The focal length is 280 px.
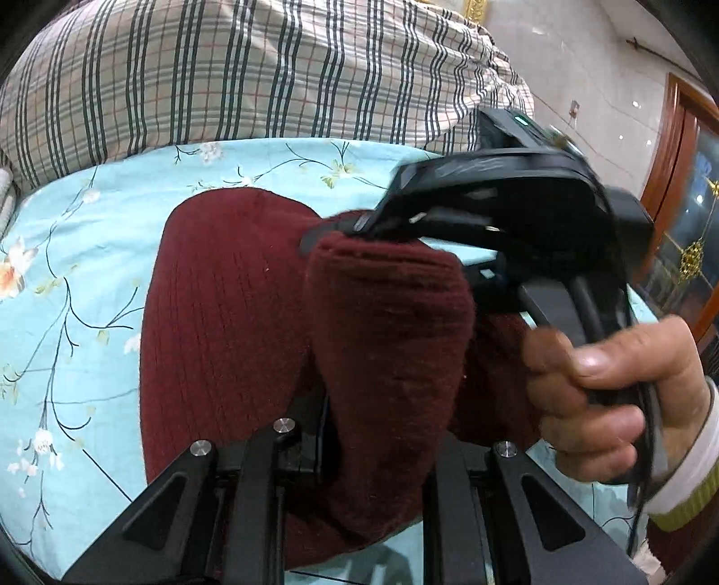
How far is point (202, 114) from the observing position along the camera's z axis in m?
0.301

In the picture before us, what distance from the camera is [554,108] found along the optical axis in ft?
2.549

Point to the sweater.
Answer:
[234,324]

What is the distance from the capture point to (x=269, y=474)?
0.059 meters

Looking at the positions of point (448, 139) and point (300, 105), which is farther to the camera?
point (448, 139)

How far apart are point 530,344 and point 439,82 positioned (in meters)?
0.600

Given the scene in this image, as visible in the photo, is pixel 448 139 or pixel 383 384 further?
pixel 448 139

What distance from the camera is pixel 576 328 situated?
3.55 inches

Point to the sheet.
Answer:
[81,279]

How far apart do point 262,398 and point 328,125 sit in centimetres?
45.4

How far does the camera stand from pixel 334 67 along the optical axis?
1.099ft

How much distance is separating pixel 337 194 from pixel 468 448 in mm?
350

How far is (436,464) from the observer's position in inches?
2.48

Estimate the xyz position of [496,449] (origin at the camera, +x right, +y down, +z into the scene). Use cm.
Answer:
(4.2, 4.4, 6.7)

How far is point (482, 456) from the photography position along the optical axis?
68 millimetres

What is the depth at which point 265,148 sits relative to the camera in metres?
0.358

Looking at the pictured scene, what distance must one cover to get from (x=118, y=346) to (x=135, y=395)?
0.152ft

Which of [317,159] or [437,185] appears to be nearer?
[437,185]

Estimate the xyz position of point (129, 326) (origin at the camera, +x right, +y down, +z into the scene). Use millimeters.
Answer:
(-183, 19, 171)
